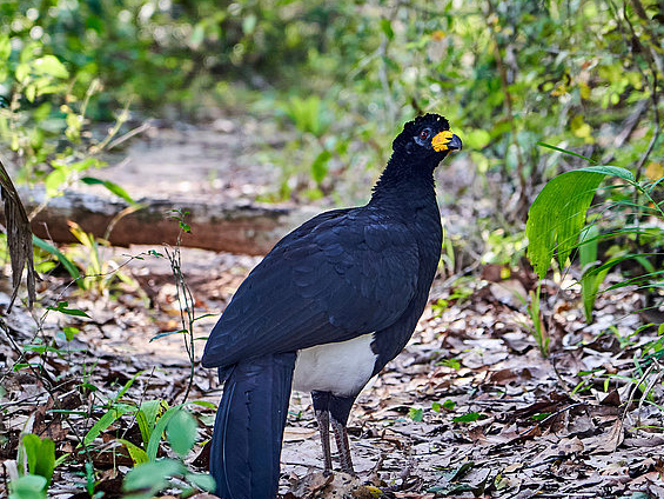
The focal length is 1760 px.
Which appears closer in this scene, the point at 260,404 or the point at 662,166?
the point at 260,404

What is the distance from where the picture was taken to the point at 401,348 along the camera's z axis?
6.59 m

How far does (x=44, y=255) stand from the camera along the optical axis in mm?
10208

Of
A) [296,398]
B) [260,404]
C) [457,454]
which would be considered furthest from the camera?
[296,398]

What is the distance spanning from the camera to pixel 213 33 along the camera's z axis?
540 inches

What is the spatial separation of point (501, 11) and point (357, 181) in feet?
13.8

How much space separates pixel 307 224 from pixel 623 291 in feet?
11.6

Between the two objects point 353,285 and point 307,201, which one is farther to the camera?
point 307,201

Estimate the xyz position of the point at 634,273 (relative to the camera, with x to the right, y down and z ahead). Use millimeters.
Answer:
(1754, 140, 10169)

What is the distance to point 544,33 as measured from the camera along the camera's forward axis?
33.9 feet

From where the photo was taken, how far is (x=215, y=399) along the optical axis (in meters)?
7.88

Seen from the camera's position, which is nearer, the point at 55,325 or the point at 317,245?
the point at 317,245

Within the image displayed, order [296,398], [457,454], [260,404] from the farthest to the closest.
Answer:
[296,398] > [457,454] > [260,404]

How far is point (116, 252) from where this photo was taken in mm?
11563

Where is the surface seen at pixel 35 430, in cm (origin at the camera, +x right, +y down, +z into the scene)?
(-98, 60, 581)

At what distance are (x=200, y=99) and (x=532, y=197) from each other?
1666 cm

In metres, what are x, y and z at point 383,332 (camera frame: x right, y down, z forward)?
(0.19, 0.30, 6.33)

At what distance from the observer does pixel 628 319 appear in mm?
9024

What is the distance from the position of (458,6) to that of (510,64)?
4.33 feet

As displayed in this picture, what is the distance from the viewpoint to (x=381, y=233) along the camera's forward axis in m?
6.51

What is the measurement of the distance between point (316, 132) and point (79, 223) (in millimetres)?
7423

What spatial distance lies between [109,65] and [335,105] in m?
6.12

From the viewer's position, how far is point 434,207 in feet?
23.3
